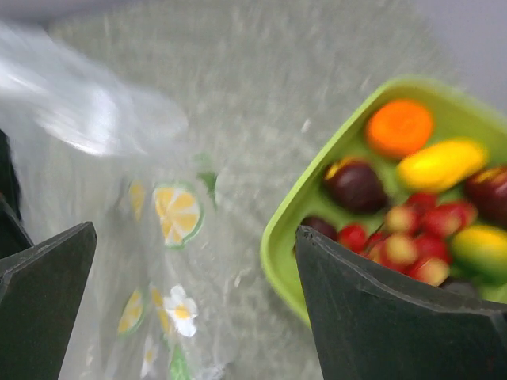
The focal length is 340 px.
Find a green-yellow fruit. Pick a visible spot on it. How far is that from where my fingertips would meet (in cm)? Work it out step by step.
Where the fingertips would meet: at (192, 231), depth ~ 14.9 cm
Green-yellow fruit: at (487, 251), depth ~ 40.3 cm
Ahead = object depth - fingertip depth = 40.3 - 14.9 = 25.4 cm
Right of the fingertips ~ 34.0 cm
Down from the fingertips ~ 5.6 cm
Total distance = sqrt(ahead**2 + right**2 + down**2) = sqrt(25.4**2 + 34.0**2 + 5.6**2) = 42.8 cm
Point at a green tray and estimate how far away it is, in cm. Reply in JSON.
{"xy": [466, 118], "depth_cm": 45.6}
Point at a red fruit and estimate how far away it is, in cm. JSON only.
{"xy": [352, 235], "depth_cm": 44.9}
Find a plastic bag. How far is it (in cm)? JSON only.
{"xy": [107, 170], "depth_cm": 52.4}
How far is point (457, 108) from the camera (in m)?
0.455
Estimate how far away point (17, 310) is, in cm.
8.9
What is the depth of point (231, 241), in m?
0.486
